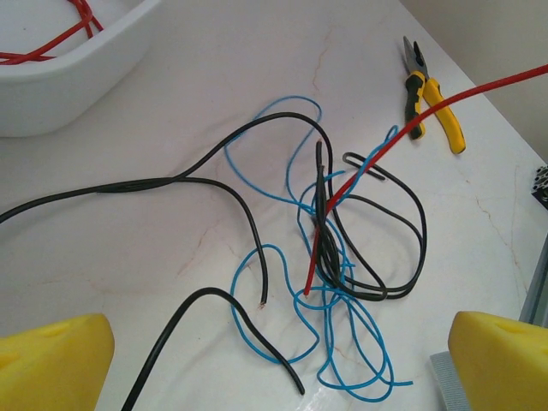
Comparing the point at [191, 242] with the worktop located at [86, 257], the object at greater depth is the point at [191, 242].
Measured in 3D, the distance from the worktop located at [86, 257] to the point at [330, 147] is 20.0 cm.
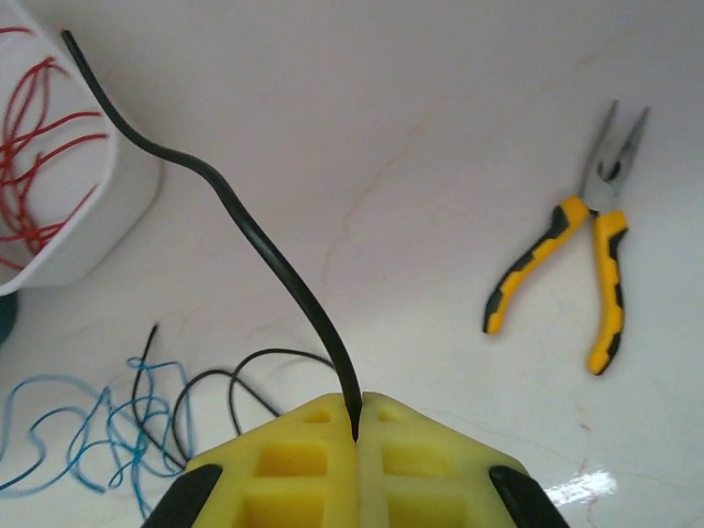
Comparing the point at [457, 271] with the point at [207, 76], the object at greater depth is the point at [207, 76].
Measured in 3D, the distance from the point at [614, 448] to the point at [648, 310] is 8.3 cm.
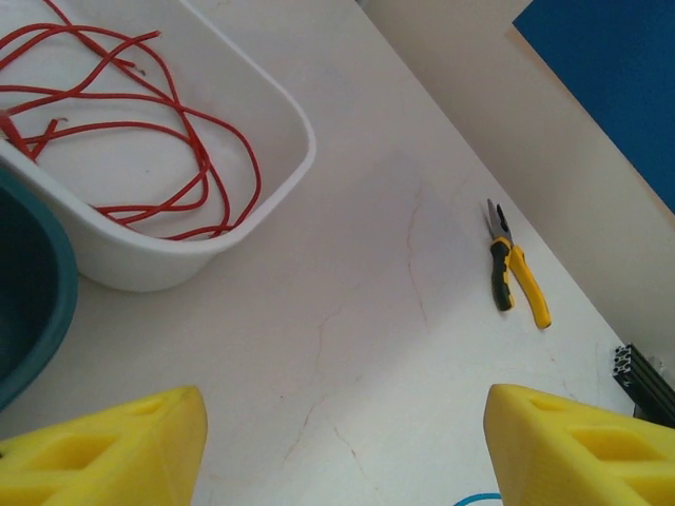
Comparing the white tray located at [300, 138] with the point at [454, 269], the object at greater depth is the point at [454, 269].
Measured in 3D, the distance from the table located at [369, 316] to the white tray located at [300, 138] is 13.2 cm.
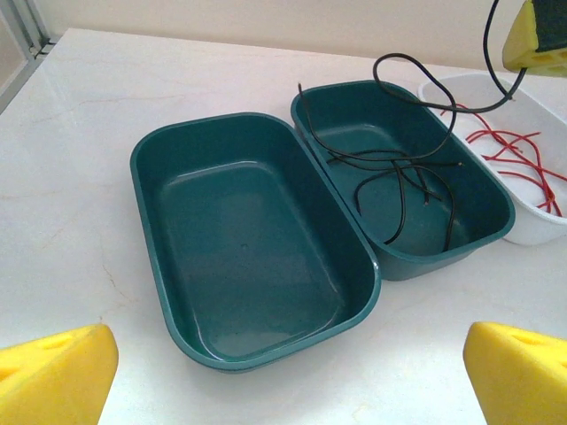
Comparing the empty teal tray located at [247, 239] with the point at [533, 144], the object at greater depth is the point at [533, 144].
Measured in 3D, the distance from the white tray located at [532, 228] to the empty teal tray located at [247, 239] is 28.5 cm.
